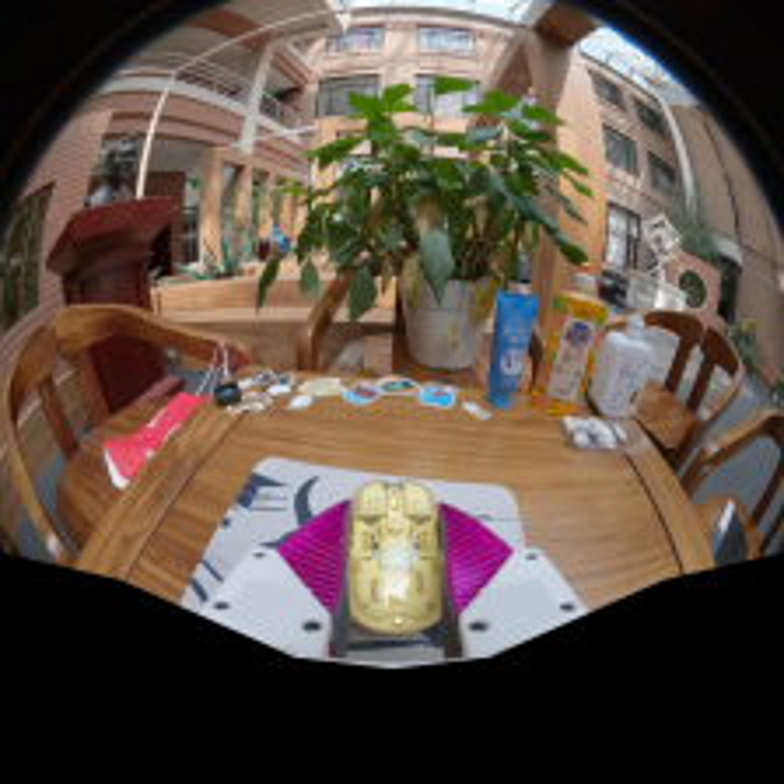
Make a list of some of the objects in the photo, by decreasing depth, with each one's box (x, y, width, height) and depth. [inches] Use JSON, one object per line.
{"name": "wooden chair", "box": [298, 273, 244, 115], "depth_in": 39.9}
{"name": "potted green plant", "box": [287, 84, 305, 284], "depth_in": 27.2}
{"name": "sticker", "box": [378, 374, 38, 22], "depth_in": 18.5}
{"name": "sticker", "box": [298, 378, 48, 18], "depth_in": 17.6}
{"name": "sticker", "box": [420, 382, 38, 28], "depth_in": 17.4}
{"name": "sticker", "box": [343, 382, 39, 24], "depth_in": 17.1}
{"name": "small black case", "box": [214, 382, 28, 24], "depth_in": 15.2}
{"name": "white pump bottle", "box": [588, 315, 66, 101], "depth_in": 14.2}
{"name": "blue tube", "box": [486, 290, 53, 120], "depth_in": 14.0}
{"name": "orange liquid bottle", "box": [532, 266, 77, 150], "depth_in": 13.1}

